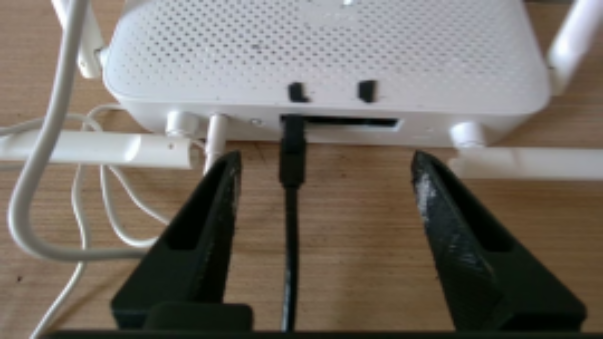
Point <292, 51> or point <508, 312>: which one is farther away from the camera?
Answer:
Point <292, 51> is the farther one.
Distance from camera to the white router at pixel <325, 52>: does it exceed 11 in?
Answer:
No
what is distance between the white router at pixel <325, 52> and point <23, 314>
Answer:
Around 7.1 in, point to point.
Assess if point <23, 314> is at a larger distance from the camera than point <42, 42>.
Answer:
No
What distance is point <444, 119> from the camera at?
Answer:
It's 5.6 in away.
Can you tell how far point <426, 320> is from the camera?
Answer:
5.4 in or so.
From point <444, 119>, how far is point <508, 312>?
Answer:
I'd say 3.8 in.
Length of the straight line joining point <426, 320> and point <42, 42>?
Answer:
~10.6 in
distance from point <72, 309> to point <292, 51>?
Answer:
Estimated: 6.1 in.
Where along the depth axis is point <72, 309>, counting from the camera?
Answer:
Roughly 5.3 in from the viewpoint.
